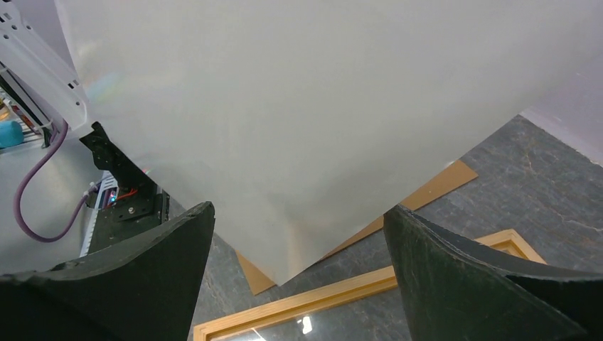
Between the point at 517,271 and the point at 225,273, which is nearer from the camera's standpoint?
the point at 517,271

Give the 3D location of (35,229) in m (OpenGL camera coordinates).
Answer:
(-0.482, -0.105, -0.555)

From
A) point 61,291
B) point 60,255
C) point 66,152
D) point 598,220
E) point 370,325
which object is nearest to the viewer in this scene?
point 61,291

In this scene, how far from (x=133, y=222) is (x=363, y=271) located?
39.0 centimetres

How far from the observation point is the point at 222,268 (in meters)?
0.443

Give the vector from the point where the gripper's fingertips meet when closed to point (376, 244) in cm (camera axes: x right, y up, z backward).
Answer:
(11.1, -8.8, -29.2)

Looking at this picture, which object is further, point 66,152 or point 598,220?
point 66,152

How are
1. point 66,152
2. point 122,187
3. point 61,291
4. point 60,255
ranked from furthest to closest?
point 66,152
point 122,187
point 60,255
point 61,291

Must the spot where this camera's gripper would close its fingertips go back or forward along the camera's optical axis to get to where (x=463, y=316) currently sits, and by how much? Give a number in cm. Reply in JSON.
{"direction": "back", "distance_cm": 7.3}

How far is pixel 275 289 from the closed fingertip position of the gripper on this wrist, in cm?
30.0

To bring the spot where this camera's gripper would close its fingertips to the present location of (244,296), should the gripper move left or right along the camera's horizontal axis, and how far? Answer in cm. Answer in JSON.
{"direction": "left", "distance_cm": 7.2}

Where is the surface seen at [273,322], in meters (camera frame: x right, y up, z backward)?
(-0.033, -0.187, -0.377)

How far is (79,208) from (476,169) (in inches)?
28.57

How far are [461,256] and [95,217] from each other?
63.0 cm

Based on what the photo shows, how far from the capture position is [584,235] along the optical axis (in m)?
0.410

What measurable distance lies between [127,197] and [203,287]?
259mm

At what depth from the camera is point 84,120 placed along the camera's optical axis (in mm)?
474

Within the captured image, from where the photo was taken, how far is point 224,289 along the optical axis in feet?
1.377

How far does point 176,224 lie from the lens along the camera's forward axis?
109 mm

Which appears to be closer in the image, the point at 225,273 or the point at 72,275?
the point at 72,275

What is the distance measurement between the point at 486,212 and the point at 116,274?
504mm

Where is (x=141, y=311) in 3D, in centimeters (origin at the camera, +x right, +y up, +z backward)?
(-4.3, -3.8, -8.3)

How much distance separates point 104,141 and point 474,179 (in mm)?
606

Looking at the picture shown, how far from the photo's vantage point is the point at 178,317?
0.107 m

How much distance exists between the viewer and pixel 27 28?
0.418 m

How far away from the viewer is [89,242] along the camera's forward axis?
50.8 centimetres

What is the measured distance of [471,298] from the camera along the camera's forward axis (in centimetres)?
7.3
